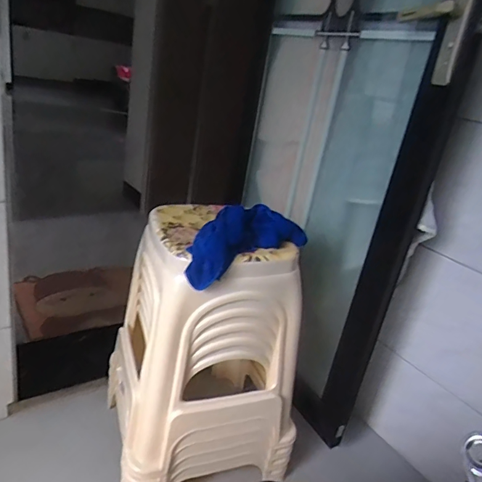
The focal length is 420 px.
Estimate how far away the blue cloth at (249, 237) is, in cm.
77.9
